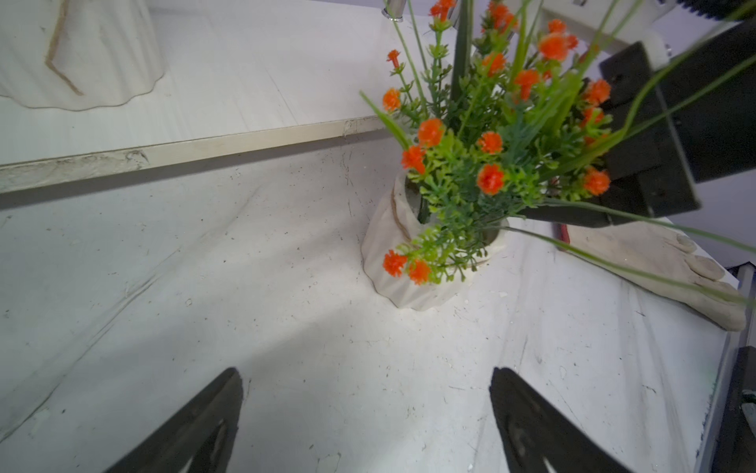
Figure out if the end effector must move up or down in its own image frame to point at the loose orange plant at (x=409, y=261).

up

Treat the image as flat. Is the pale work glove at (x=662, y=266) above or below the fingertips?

Above.

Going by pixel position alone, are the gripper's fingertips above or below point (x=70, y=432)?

Above.

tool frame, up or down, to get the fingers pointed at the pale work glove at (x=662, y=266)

down

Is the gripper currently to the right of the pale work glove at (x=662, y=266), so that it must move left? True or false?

False.

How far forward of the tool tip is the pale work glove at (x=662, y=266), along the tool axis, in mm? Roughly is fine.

207

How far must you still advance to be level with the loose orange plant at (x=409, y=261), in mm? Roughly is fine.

50

